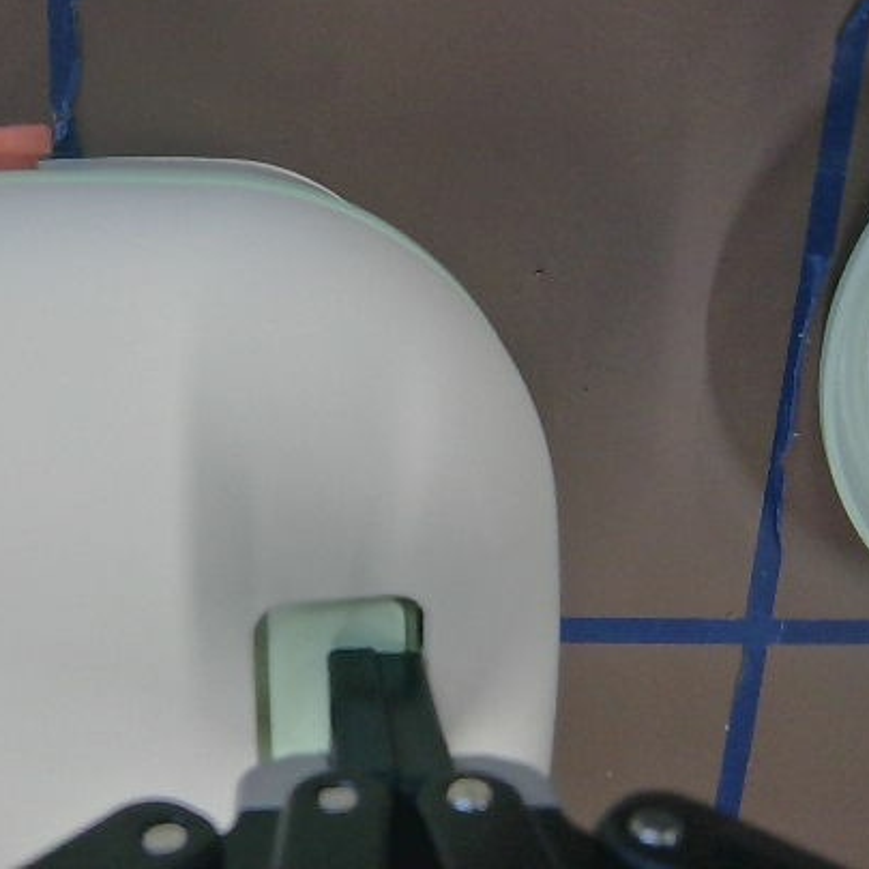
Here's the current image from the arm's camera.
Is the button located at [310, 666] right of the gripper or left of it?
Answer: Left.
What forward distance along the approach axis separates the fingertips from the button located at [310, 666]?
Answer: 0.011 m.
